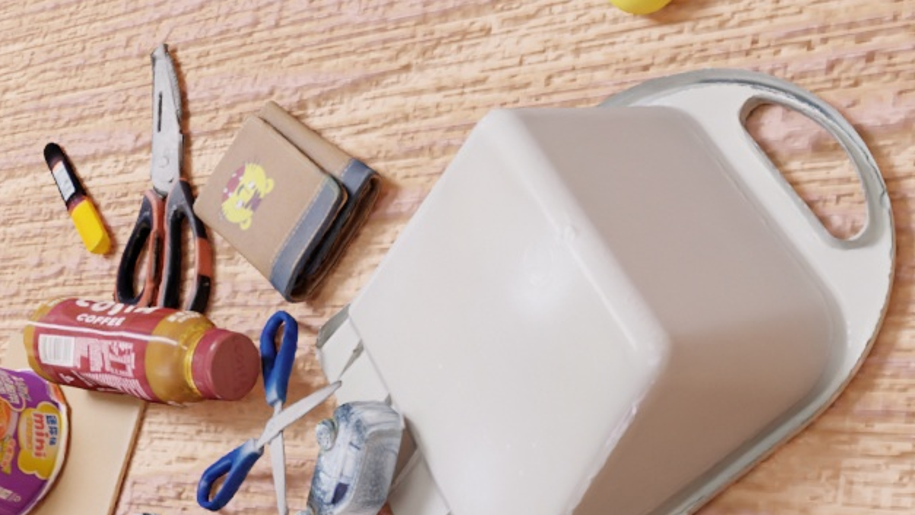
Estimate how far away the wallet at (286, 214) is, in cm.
80.4
